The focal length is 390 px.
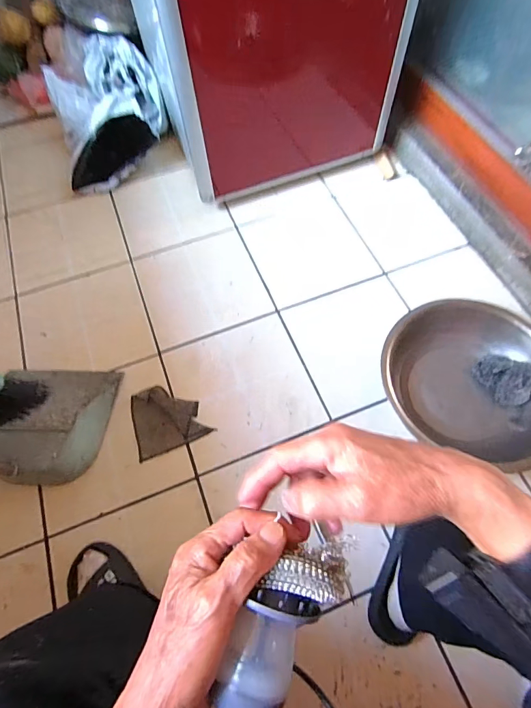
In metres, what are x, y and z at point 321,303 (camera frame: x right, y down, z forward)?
(0.139, -0.124, 0.953)

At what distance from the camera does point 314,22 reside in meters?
1.182

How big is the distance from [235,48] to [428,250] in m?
1.042

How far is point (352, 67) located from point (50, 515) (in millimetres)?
1456

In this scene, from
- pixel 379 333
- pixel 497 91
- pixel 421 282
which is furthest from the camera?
pixel 497 91

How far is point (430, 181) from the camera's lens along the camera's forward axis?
3.554 ft

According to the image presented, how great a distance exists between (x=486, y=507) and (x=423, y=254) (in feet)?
2.923

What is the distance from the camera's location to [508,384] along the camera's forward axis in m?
0.796

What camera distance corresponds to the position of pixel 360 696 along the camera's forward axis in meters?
0.625

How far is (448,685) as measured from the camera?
2.071ft

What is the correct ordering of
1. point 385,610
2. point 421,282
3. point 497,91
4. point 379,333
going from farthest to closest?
point 497,91 > point 421,282 > point 379,333 > point 385,610

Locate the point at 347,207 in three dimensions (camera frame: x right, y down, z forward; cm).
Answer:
(22.9, -40.8, 107.3)

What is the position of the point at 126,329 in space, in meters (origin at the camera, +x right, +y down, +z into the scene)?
(-0.334, -0.060, 0.926)

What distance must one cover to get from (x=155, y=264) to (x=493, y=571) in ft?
3.151

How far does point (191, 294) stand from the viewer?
3.178 ft

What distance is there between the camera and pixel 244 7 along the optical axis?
1288 millimetres

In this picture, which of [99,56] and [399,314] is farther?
[99,56]

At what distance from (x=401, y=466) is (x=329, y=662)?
0.594 metres

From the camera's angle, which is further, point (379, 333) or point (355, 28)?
point (355, 28)

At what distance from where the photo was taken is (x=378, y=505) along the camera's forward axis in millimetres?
240

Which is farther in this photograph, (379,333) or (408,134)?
(408,134)

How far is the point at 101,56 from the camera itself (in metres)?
1.126

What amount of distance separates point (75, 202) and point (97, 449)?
0.739 meters
